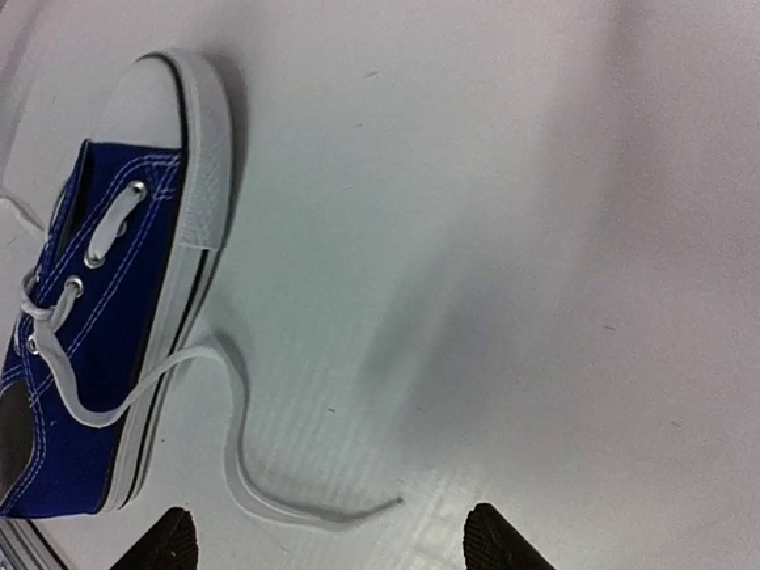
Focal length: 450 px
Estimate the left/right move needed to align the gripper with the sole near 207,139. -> 2.1 inches to the left
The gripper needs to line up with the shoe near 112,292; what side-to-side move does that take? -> 3.7 inches to the left
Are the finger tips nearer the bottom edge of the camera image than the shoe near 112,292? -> yes
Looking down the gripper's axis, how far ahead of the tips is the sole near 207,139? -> around 5.1 inches
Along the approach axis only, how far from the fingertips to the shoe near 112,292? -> around 3.9 inches
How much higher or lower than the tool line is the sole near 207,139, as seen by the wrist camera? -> 2.7 inches up
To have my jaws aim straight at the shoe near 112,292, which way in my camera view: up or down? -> up
